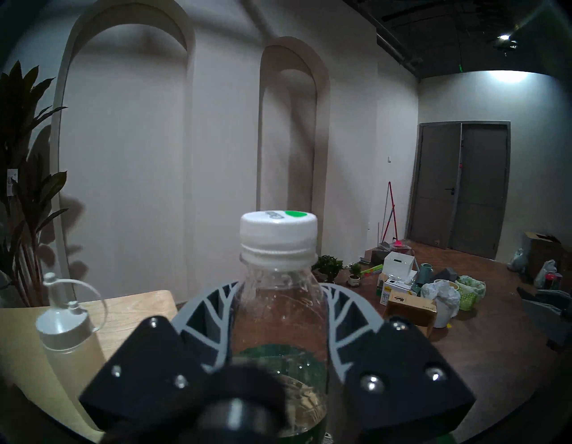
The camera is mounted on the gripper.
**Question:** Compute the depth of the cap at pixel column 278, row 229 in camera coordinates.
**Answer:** Around 0.09 metres.

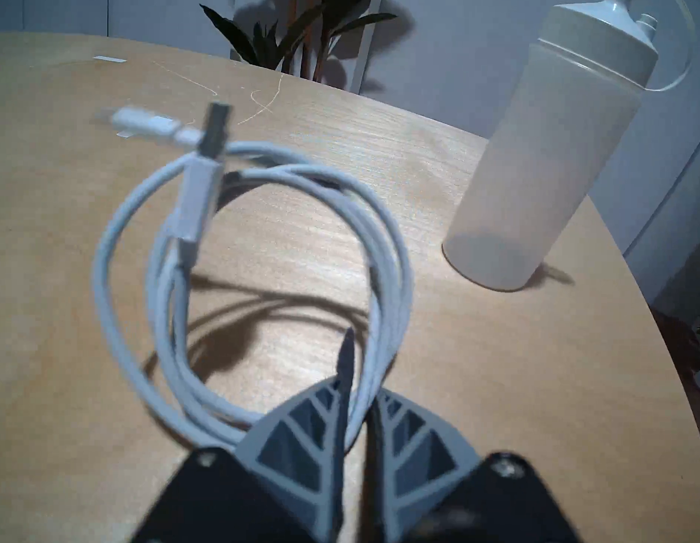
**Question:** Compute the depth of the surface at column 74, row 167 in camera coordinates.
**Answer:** Around 0.19 metres.

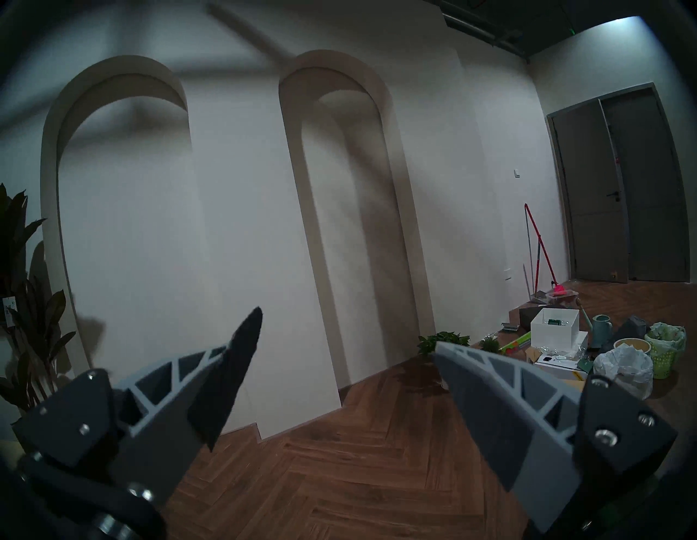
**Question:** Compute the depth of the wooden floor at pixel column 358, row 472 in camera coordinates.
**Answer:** Around 1.05 metres.

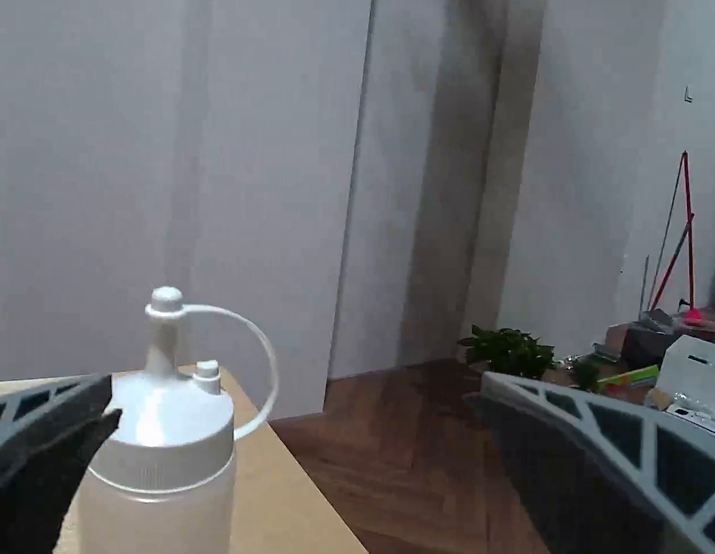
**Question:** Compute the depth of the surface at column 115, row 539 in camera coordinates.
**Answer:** Around 0.16 metres.

